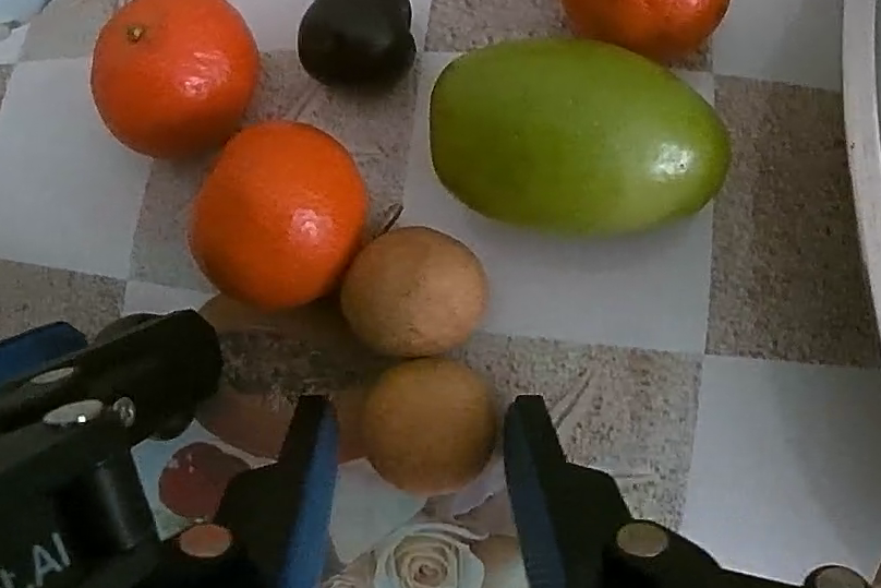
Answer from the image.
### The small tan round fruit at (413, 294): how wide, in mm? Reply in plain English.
The small tan round fruit at (413, 294) measures 25 mm across.

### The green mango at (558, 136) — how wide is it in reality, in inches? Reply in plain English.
Side to side, the width of the green mango at (558, 136) is about 1.4 in.

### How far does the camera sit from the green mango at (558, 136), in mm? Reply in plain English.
The z-distance from the camera to the green mango at (558, 136) is 111 mm.

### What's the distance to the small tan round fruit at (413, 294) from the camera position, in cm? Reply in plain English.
The camera is separated from the small tan round fruit at (413, 294) by 12.0 cm.

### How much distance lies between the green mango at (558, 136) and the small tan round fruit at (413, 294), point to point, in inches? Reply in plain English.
The distance of the green mango at (558, 136) from the small tan round fruit at (413, 294) is about 1.5 in.

